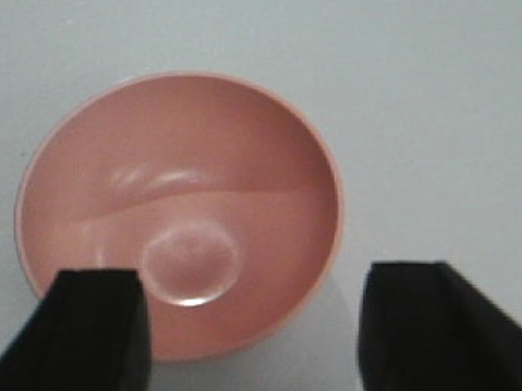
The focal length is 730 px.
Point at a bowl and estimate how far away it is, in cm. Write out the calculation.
Pixel: (189, 180)
Edge pixels: (48, 135), (320, 284)
Size in pixels = √((320 - 48)² + (284 - 135)²) = 310 px
Real size ≈ 13.4 cm
Depth = focal length · real size / size in pixels = 730 · 13.4 / 310 = 31.6 cm
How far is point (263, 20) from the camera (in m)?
0.439
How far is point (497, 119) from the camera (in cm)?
39.6
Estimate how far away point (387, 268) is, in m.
0.116
